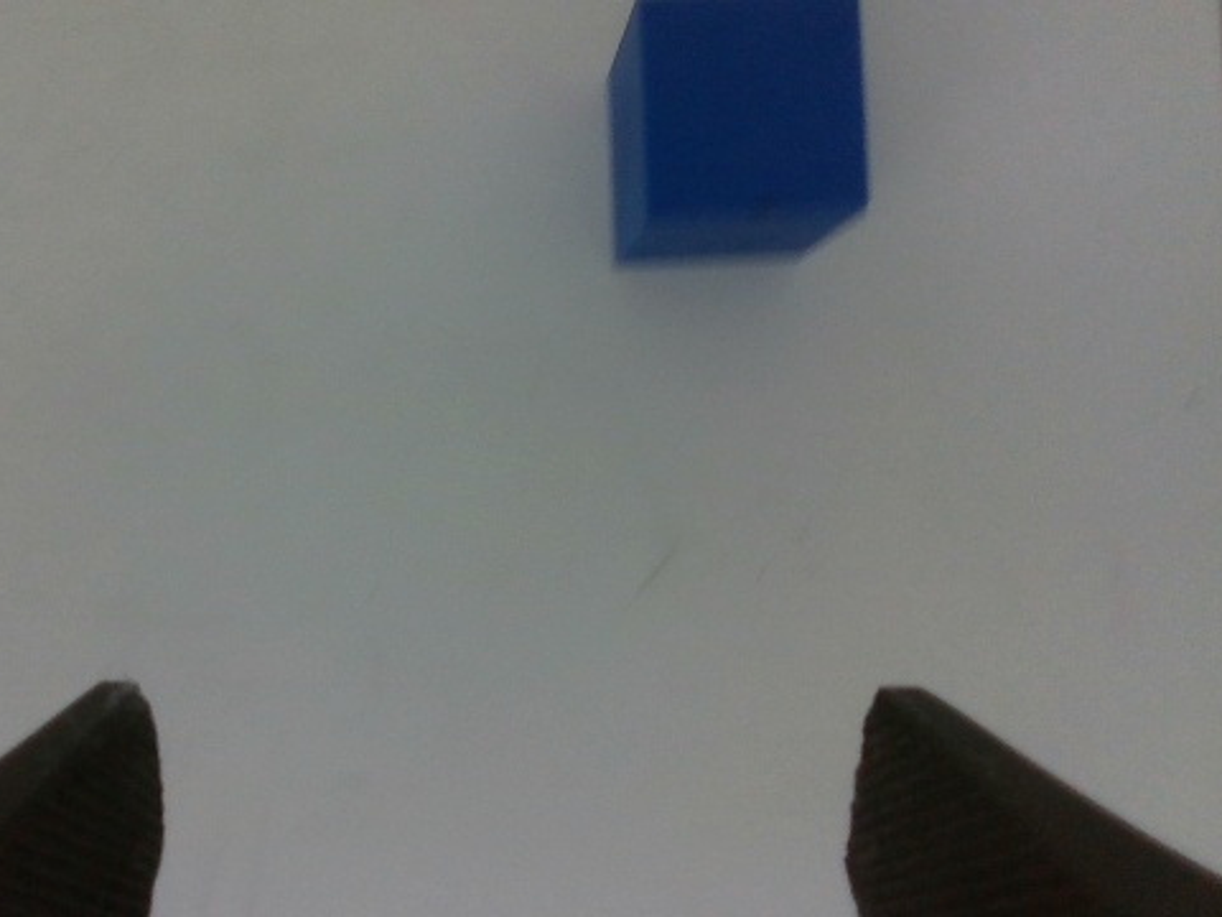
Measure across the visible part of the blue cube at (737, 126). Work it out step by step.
Physical size: about 5.9 cm
Opposite edges: (613, 131), (865, 122)
Size in pixels = sqrt((865 - 613)^2 + (131 - 122)^2) = 252 px
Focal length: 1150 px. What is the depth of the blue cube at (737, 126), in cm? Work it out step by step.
Distance = focal length * physical size / size in pixels = 1150 * 5.9 / 252 = 26.9 cm
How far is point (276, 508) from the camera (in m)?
0.31
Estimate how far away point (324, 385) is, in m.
0.31
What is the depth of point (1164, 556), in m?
0.31
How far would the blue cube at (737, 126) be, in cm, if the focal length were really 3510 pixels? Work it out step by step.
Distance = focal length * physical size / size in pixels = 3510 * 5.9 / 252 = 82.2 cm
